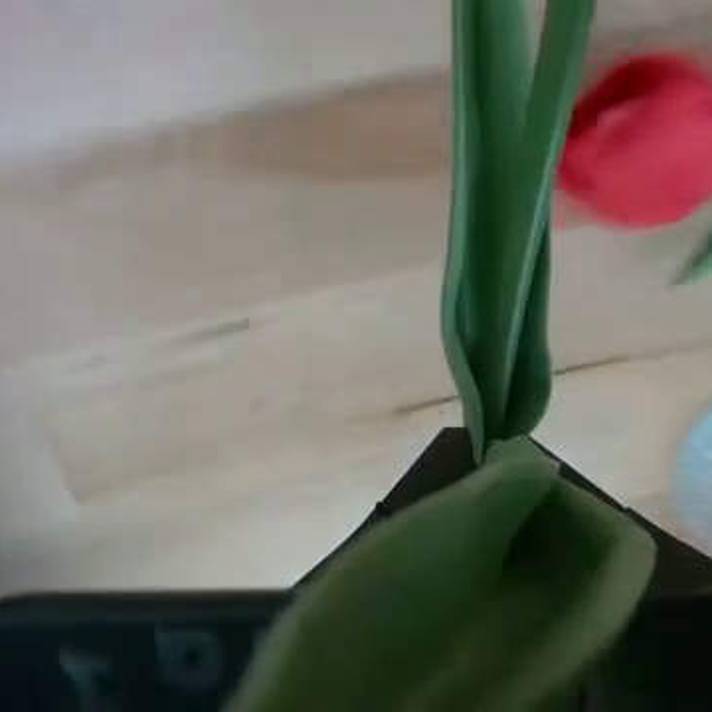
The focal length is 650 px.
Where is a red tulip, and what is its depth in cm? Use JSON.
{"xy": [665, 121], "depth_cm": 13.9}
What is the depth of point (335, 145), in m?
0.155
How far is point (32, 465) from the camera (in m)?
0.170
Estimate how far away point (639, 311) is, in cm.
18.5
